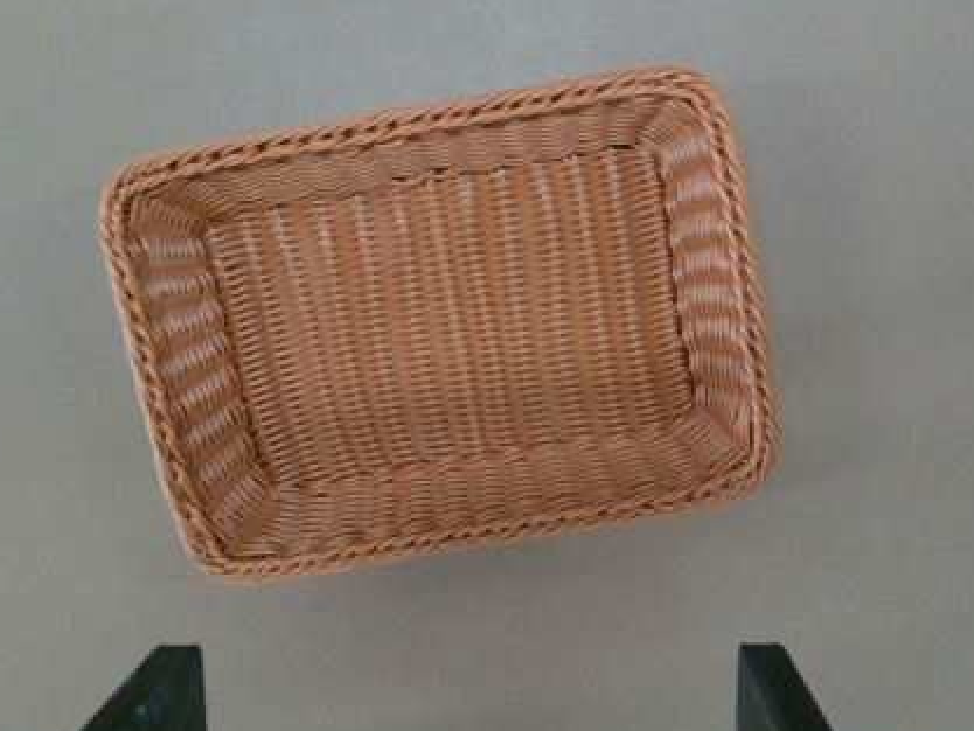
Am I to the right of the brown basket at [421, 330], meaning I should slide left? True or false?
true
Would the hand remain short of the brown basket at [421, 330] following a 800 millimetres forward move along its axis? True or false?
false
